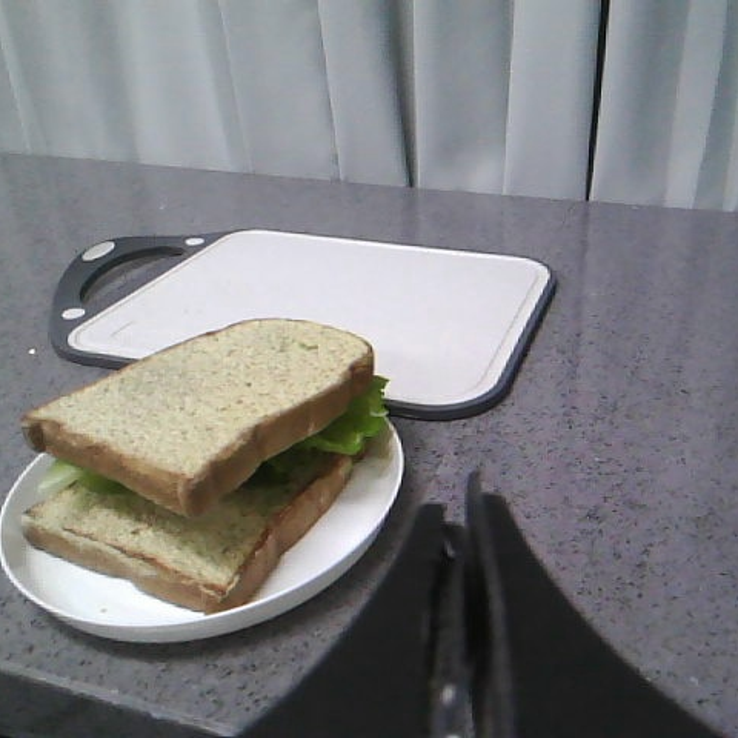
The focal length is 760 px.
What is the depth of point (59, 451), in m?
0.34
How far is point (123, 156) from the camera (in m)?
0.94
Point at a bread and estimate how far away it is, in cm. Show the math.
Pixel: (180, 423)
Edges: (96, 471), (368, 345)
Size in the image = sqrt((368 - 96)**2 + (471 - 345)**2) = 300 px
Physical size ~ 13.6 cm
Distance from the camera = focal length * physical size / size in the image = 760 * 13.6 / 300 = 34.5 cm
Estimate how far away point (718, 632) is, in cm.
30.7
